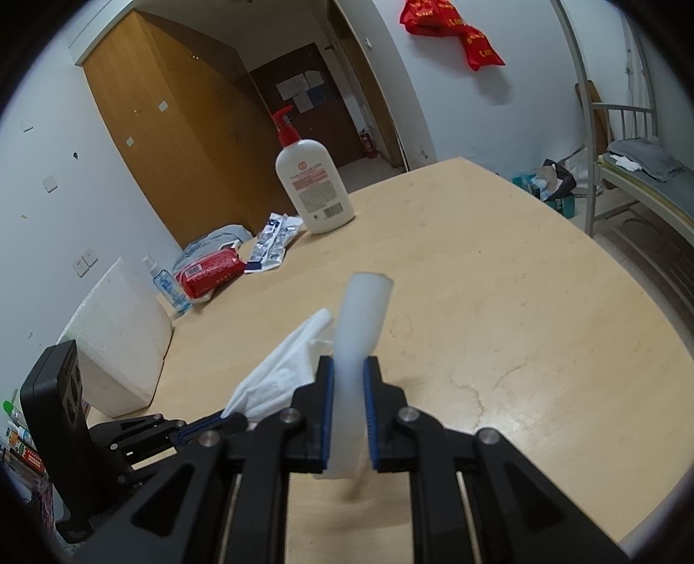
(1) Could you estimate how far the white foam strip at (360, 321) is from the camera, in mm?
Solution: Around 129 mm.
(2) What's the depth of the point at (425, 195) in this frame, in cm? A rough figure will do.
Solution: Around 38 cm.
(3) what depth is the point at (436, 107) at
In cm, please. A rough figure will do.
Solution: Around 115 cm.
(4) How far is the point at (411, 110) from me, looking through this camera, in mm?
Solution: Around 1328 mm.
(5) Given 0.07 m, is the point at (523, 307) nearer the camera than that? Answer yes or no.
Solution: No.
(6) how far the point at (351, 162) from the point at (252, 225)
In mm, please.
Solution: Around 2630 mm.
